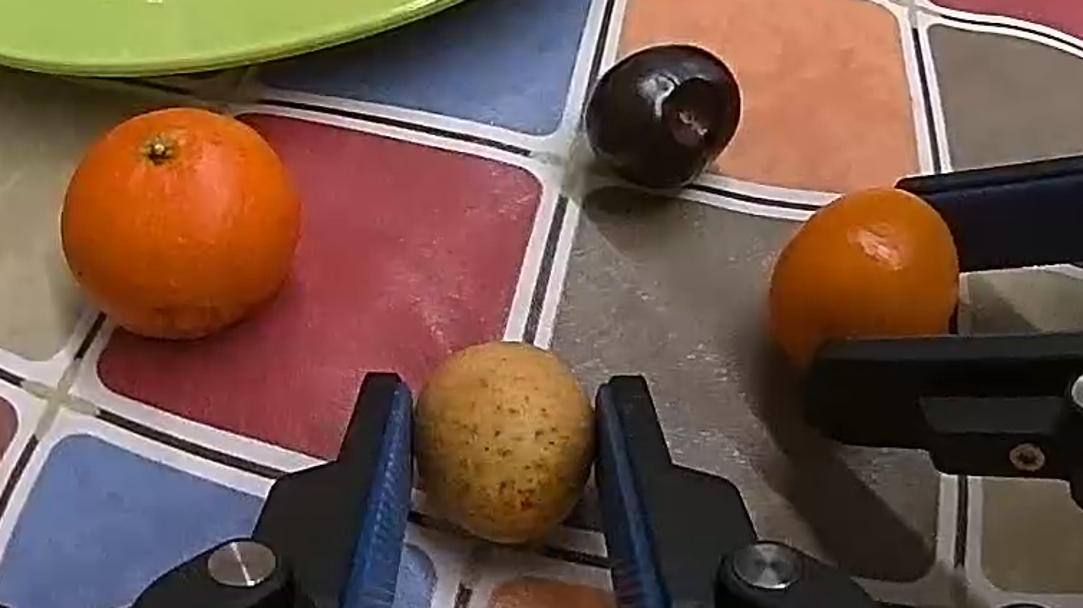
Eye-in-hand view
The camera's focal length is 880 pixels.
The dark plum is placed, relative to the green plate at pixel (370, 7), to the right in this shot.
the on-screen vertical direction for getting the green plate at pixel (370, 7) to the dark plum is down
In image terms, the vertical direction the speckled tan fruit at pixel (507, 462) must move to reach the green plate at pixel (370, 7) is up.
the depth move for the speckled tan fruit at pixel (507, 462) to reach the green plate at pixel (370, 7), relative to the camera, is farther
